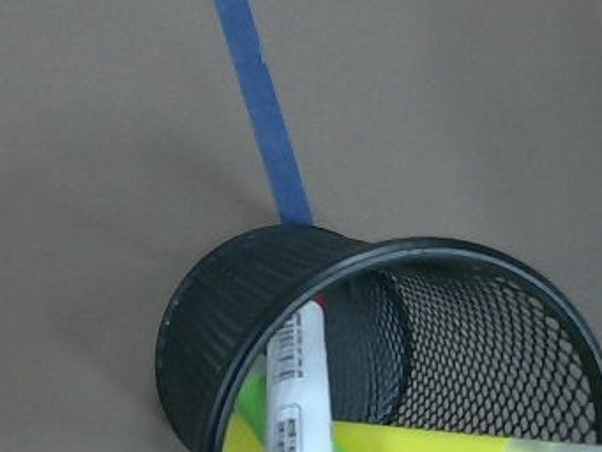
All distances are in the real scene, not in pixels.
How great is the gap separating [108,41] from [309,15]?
6.2 centimetres

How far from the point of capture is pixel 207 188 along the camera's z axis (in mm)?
245

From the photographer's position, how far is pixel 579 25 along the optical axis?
279mm

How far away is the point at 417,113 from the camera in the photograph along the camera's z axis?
0.866 ft

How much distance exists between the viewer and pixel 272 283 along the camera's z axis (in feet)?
0.623

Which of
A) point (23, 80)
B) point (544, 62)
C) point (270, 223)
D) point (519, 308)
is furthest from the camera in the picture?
point (544, 62)

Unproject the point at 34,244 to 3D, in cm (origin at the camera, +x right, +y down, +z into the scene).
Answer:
(-7.7, 0.5, 23.1)

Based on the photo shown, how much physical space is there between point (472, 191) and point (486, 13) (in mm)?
57

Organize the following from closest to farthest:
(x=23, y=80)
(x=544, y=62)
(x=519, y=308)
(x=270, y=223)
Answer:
(x=519, y=308) < (x=23, y=80) < (x=270, y=223) < (x=544, y=62)

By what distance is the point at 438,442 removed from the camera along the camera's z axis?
18.9cm

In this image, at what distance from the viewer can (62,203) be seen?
233 mm

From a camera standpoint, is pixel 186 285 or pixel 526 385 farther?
pixel 186 285

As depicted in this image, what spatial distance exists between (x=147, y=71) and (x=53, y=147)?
3.5 centimetres

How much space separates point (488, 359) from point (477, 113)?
8.9 centimetres

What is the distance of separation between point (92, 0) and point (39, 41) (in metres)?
0.019

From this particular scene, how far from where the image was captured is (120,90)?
9.28 inches

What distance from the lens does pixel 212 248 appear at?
0.810 feet

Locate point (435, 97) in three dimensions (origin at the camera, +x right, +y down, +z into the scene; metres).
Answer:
(0.043, -0.041, 0.265)

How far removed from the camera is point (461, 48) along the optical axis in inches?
10.51

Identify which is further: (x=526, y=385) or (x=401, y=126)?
(x=401, y=126)

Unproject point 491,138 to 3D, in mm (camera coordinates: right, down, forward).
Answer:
(62, -28, 272)

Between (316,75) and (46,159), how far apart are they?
0.280ft

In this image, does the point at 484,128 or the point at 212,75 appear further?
the point at 484,128
